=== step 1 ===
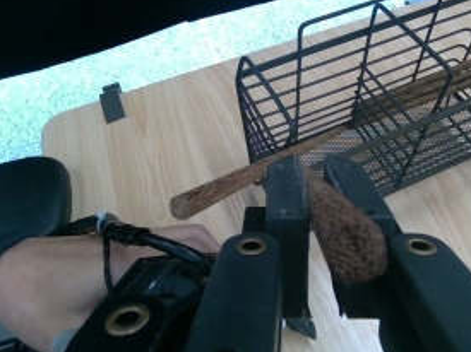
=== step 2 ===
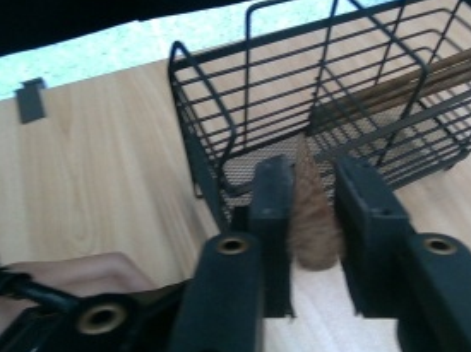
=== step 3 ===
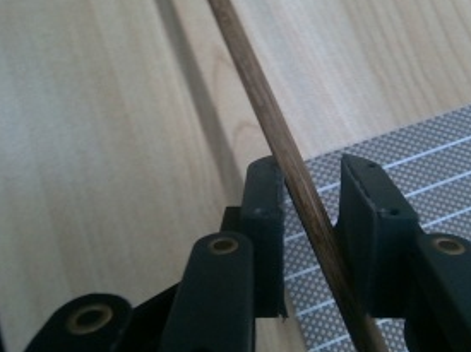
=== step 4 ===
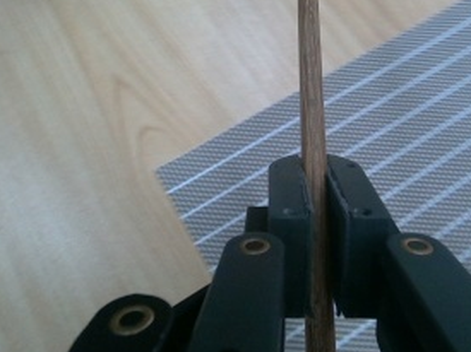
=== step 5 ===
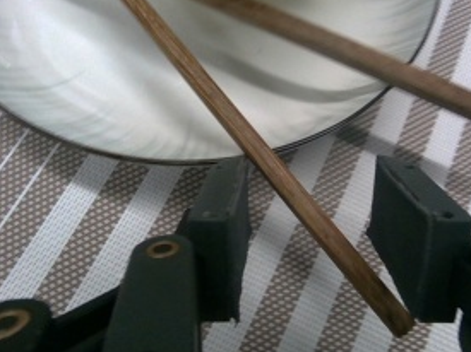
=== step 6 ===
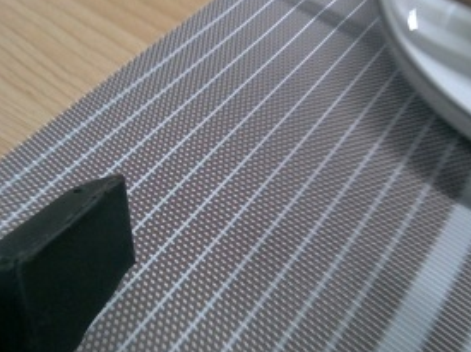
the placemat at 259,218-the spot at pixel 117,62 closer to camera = placemat at 259,218
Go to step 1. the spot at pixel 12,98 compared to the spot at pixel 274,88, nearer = spot at pixel 274,88
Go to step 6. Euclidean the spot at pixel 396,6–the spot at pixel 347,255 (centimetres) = 11.9
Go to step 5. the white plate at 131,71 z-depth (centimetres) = 14.2
